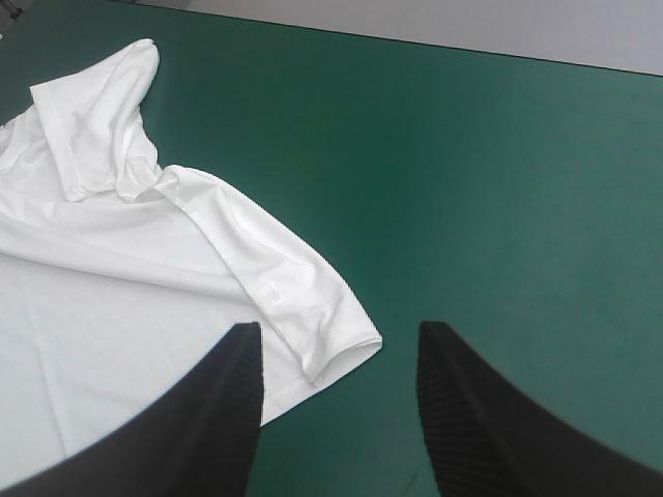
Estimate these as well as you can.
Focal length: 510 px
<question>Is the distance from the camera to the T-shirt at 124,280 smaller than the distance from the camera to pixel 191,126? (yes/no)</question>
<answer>Yes</answer>
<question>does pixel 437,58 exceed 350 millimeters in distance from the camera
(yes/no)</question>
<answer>Yes</answer>
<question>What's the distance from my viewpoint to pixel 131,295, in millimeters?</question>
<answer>Depth: 523 millimeters.</answer>
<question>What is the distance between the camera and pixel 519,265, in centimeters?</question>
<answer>Pixel 519,265 sits about 42.9 centimeters away.</answer>
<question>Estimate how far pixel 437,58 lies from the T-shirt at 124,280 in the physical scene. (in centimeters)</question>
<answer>Looks like 40.8 centimeters.</answer>
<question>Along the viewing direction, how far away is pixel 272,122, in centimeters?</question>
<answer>58.2 centimeters from the camera.</answer>
